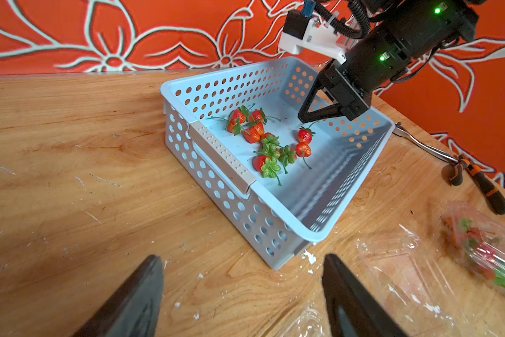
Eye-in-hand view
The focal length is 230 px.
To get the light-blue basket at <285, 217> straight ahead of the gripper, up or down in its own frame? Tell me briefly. It's down in the gripper's frame.
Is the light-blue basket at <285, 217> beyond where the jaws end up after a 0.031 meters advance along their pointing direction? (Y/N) Y.
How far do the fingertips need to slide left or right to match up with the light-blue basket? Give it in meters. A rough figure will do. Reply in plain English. 0.03 meters to the right to line up with the light-blue basket.
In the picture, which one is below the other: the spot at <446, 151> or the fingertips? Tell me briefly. In the picture, the fingertips are below the spot at <446, 151>.
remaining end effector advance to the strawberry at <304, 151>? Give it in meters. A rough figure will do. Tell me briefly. Still 0.25 meters.
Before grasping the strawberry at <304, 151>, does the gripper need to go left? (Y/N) N.
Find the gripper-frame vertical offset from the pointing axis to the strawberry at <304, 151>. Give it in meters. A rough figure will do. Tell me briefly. Shift 0.10 meters down.
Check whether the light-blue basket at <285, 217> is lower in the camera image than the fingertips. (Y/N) N.
